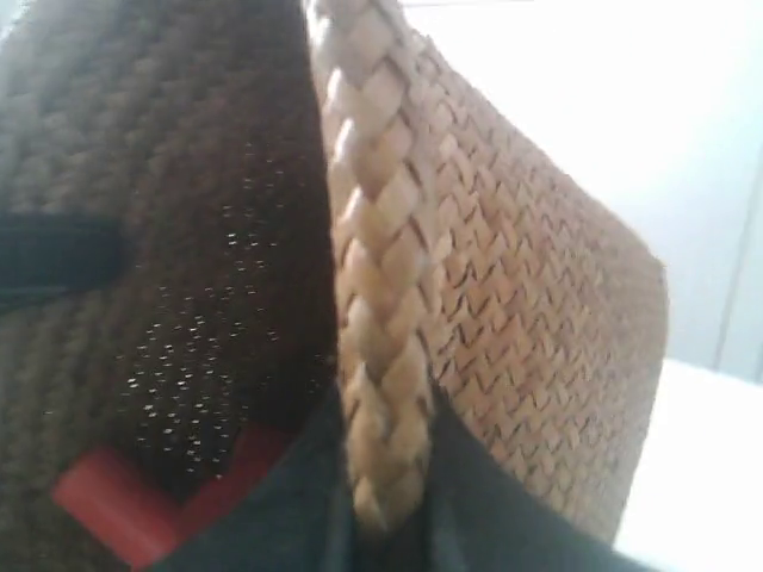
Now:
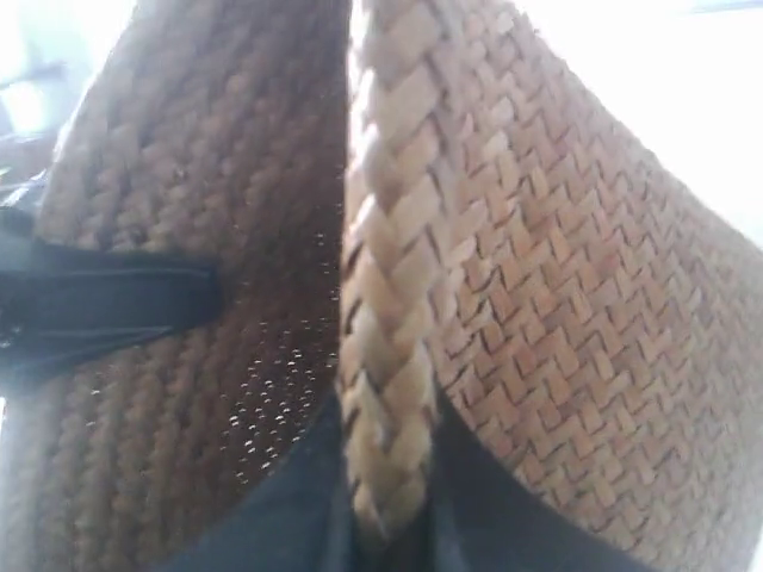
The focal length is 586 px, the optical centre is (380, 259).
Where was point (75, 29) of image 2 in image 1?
out of view
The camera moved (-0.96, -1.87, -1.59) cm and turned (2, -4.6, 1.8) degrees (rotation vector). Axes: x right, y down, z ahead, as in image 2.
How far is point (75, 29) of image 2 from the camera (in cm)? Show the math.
In image 1: out of view, so can't triangulate
Estimated depth ≈ 273.0 cm
